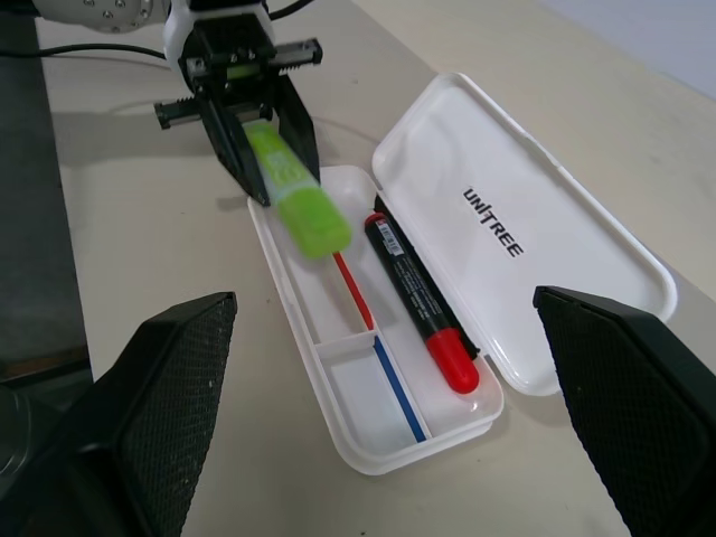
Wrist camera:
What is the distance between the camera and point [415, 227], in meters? I'd estimate 0.295 m.
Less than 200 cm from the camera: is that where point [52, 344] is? Yes.
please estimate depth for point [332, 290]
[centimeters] Estimated at 26.7 cm.
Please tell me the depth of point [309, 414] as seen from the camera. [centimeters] Point [309, 414] sits about 21.6 cm away.
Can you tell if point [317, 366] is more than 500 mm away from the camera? No.
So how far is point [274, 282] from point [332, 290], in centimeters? Estimated: 3.5 cm.
